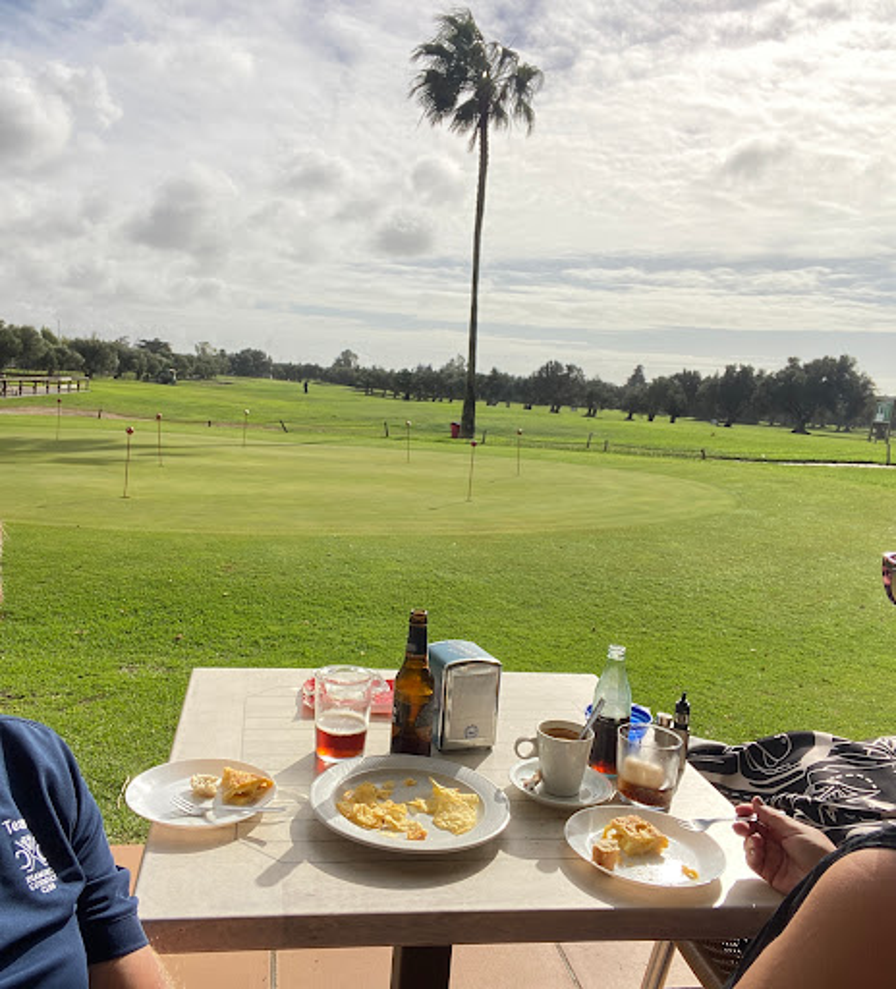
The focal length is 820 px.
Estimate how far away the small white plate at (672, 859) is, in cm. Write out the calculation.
Endpoints: (564, 832), (725, 864)
Actual size ≈ 32.2 cm
Apparent size = √((725 − 564)² + (864 − 832)²) = 164 px
Distance = focal length × actual size / apparent size = 820 × 32.2 / 164 = 161.0 cm
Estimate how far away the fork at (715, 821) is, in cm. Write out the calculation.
Endpoints: (681, 826), (758, 820)
Actual size ≈ 16.4 cm
Apparent size = √((758 − 681)² + (826 − 820)²) = 77 px
Distance = focal length × actual size / apparent size = 820 × 16.4 / 77 = 174.6 cm
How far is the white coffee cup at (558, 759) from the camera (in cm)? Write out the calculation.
Endpoints: (513, 746), (592, 746)
Actual size ≈ 16.9 cm
Apparent size = 592 − 513 = 79 px
Distance = focal length × actual size / apparent size = 820 × 16.9 / 79 = 175.4 cm
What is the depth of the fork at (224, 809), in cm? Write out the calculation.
Endpoints: (171, 799), (285, 811)
Actual size ≈ 22.6 cm
Apparent size = √((285 − 171)² + (811 − 799)²) = 115 px
Distance = focal length × actual size / apparent size = 820 × 22.6 / 115 = 161.1 cm
